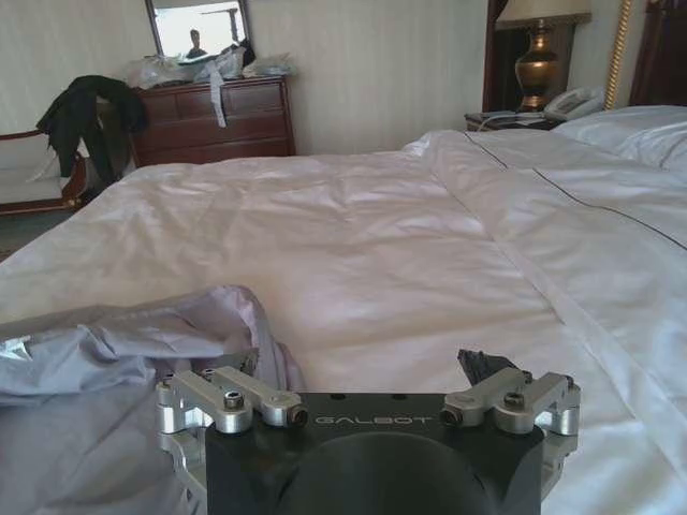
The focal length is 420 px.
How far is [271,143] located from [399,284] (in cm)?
261.3

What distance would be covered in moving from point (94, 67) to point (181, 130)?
96.2cm

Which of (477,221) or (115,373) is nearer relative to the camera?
(115,373)

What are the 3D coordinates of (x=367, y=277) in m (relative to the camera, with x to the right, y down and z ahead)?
(0.049, 0.028, 0.698)

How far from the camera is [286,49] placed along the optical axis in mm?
3240

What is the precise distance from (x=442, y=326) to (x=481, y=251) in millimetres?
242

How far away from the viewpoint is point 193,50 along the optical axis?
123.75 inches

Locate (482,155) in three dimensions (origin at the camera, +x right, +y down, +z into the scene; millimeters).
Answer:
(412, -302, 1197)

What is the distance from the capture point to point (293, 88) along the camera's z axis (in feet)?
11.020

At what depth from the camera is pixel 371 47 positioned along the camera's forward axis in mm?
3280

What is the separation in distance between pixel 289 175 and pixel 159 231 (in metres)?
0.523

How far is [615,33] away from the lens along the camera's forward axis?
1.906 meters

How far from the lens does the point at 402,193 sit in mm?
1110

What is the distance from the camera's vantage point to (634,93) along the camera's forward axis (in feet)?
5.778

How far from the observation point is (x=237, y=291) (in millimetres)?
609

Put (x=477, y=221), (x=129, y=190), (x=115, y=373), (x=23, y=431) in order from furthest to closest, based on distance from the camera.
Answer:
(x=129, y=190), (x=477, y=221), (x=115, y=373), (x=23, y=431)

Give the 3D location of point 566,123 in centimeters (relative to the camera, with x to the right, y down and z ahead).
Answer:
(87.0, -52.1, 158.8)

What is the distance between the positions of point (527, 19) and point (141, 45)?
2.701m

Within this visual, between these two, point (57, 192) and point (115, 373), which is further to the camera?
point (57, 192)

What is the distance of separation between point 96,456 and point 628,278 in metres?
0.632

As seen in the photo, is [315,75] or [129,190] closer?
[129,190]

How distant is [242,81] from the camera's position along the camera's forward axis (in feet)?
9.370

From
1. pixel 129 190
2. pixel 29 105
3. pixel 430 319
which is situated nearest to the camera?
pixel 430 319
